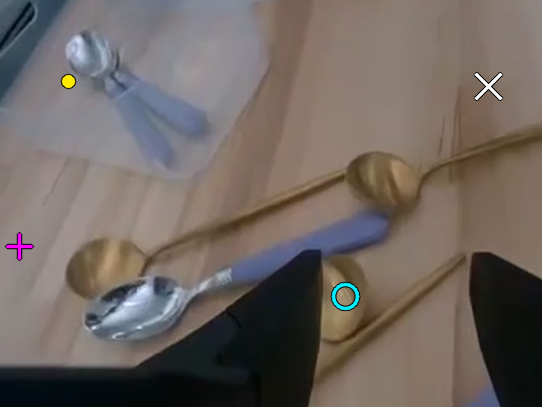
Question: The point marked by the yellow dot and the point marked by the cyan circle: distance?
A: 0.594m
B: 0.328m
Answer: B

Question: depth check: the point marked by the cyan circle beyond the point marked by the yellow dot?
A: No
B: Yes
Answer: A

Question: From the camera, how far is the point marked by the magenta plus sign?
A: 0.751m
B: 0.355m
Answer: B

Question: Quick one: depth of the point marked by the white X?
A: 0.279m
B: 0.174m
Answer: A

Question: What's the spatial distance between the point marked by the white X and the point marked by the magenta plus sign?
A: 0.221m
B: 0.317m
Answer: B

